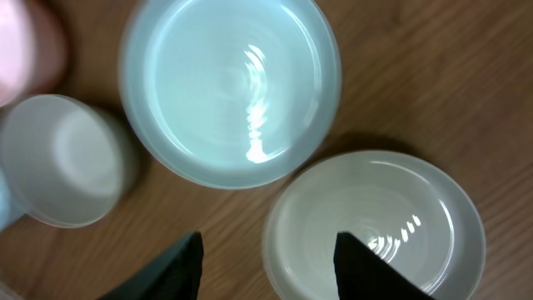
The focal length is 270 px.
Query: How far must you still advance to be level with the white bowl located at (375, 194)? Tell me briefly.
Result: The approach-axis offset between the TCP and the white bowl located at (375, 194) is 0.141m.
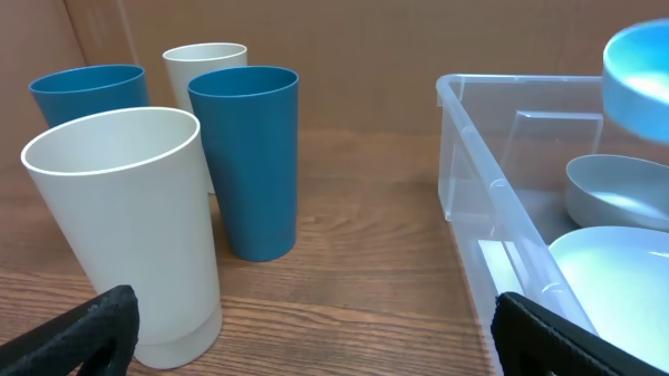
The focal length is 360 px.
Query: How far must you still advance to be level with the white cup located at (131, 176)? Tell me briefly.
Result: The approach-axis offset between the TCP and the white cup located at (131, 176) is 0.084m.
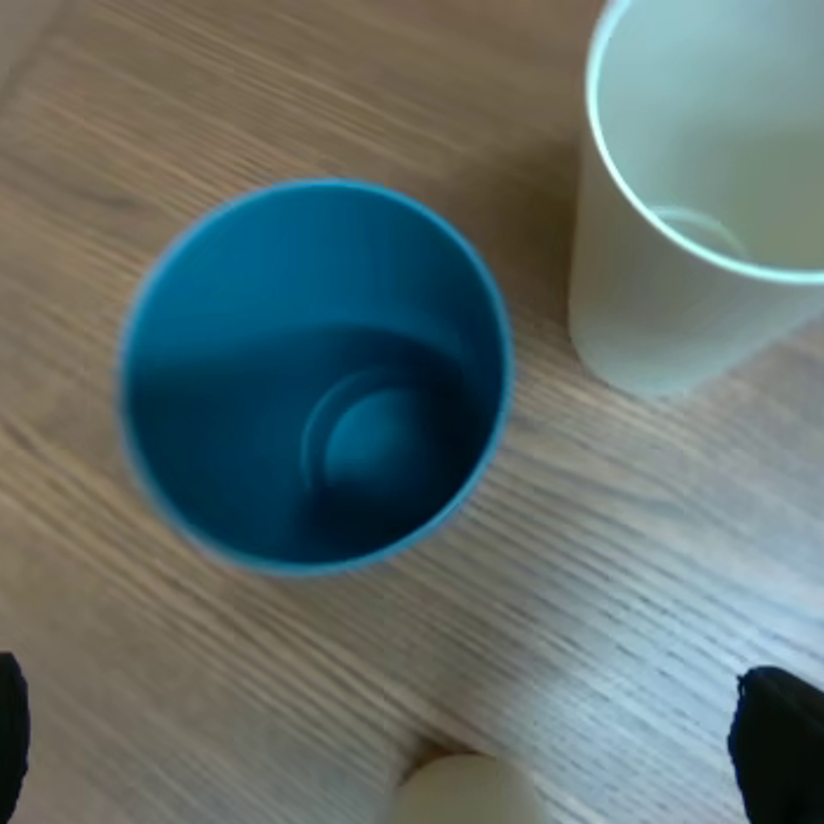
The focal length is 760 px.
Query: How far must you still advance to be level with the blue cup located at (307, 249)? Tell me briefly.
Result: The approach-axis offset between the TCP and the blue cup located at (307, 249) is 0.140m.
